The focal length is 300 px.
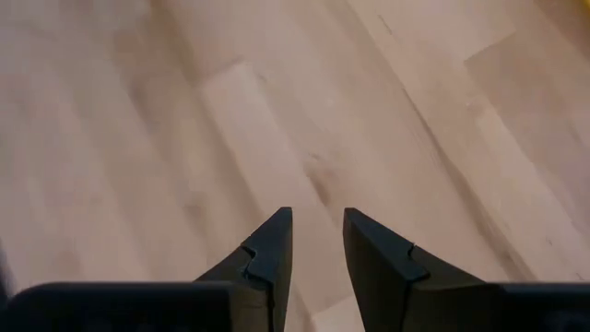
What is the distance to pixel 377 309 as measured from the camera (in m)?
0.076

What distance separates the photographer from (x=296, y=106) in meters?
0.220

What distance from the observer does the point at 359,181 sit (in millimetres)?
208

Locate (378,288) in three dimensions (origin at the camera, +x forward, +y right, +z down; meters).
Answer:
(0.075, 0.021, 0.030)

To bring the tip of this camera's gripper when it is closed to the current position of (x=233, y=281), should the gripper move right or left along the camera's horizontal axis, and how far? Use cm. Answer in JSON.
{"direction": "left", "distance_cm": 2.2}

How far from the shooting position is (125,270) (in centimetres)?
21.5

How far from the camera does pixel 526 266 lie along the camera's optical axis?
19.1cm

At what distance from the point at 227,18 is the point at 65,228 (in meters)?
0.203

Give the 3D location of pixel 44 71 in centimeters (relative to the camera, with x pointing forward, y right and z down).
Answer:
(24.5, -20.5, -7.9)

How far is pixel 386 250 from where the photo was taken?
0.073 metres

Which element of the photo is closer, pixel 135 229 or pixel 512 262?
pixel 512 262

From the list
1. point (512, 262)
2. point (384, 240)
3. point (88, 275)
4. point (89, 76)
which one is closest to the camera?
point (384, 240)

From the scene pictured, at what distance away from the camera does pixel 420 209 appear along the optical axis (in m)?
0.202

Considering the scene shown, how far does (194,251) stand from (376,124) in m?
0.157

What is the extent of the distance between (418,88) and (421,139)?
3.8 centimetres

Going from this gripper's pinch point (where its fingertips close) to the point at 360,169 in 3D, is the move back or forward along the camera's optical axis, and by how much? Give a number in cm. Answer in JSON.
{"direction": "forward", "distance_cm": 10.0}

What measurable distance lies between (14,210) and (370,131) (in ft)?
0.911

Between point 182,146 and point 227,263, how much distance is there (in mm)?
177

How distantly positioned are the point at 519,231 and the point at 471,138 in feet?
0.221

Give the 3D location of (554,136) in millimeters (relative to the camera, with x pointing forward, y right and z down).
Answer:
(200, 176, -21)

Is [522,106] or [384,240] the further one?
[522,106]

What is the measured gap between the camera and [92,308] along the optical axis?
0.115 feet

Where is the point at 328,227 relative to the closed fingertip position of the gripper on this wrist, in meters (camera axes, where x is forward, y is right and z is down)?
(0.097, 0.014, 0.023)

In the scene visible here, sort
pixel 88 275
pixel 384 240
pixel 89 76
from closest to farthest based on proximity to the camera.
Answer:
pixel 384 240 → pixel 88 275 → pixel 89 76

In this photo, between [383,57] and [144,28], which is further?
[144,28]

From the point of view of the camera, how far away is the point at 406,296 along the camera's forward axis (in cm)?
6.2

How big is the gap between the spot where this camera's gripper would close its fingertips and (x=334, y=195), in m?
0.101
